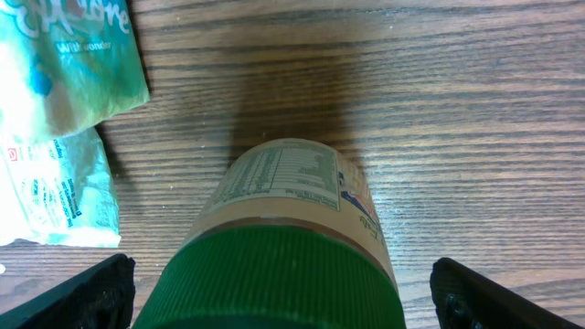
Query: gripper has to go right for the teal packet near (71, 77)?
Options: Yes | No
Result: No
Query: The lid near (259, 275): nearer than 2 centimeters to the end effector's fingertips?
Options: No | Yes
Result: No
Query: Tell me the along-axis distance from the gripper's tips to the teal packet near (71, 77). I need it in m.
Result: 0.015 meters
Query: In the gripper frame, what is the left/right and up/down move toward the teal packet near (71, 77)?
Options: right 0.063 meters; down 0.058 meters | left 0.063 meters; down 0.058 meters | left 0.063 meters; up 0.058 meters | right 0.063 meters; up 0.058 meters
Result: left 0.063 meters; up 0.058 meters
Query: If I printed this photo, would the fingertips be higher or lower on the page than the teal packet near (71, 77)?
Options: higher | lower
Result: lower
